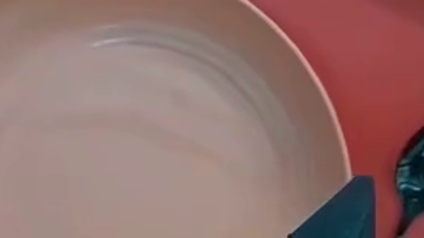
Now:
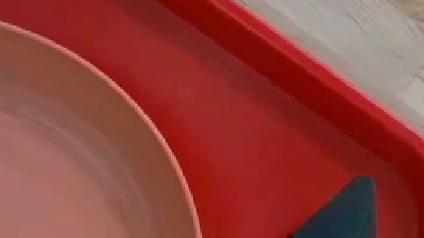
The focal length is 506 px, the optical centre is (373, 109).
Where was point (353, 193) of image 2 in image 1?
on the gripper
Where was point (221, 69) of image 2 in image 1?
out of view
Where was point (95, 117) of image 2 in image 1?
[223, 34]
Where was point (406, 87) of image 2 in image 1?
out of view
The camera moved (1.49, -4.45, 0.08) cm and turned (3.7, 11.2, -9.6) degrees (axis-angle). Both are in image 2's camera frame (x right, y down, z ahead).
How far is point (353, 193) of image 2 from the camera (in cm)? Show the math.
In image 1: it moves with the camera, so can't triangulate
Depth by eye ~ 9.4 cm
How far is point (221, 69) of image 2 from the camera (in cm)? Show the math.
In image 1: out of view, so can't triangulate
Depth by eye ~ 28.2 cm
